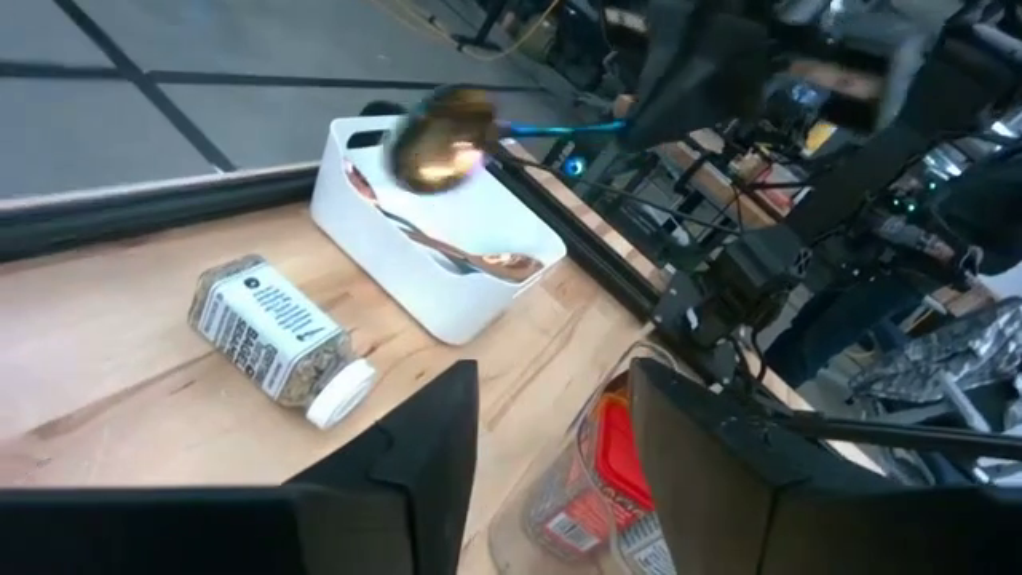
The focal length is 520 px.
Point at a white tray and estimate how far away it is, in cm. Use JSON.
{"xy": [476, 218], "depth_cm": 50.5}
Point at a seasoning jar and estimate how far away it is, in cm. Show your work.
Location: (253, 317)
Endpoints: (248, 376), (312, 302)
Span in the image = sqrt((312 - 248)**2 + (376 - 302)**2) = 98 px
True span ~ 5.4 cm
Distance from the camera = focal length * true span / span in the image = 520 * 5.4 / 98 = 28.7 cm
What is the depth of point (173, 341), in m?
0.292
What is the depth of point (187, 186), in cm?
36.0
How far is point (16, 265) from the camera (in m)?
0.272
